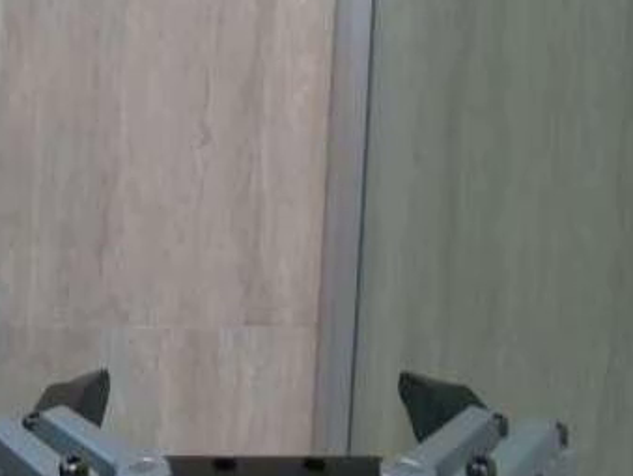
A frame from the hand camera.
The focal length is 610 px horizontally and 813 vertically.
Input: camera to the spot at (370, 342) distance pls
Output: 624 millimeters
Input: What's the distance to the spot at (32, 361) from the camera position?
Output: 589 millimeters
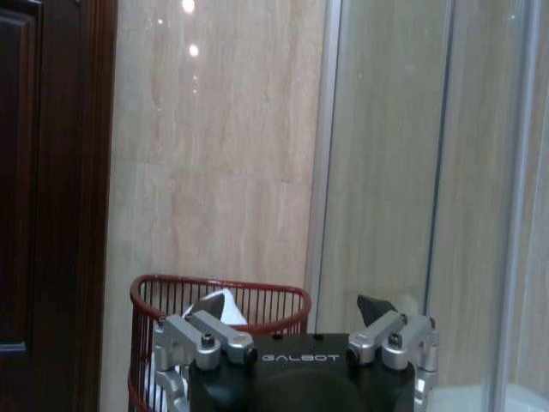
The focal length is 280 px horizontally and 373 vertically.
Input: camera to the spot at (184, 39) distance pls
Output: 653 millimeters
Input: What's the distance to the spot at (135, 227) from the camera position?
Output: 647 millimeters
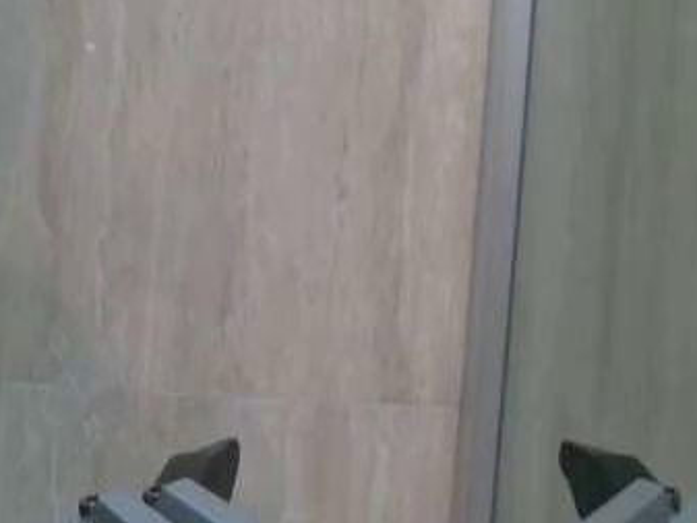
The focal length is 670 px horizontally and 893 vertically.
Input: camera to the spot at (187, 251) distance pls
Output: 629 millimeters
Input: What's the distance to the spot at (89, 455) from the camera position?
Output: 623 millimeters
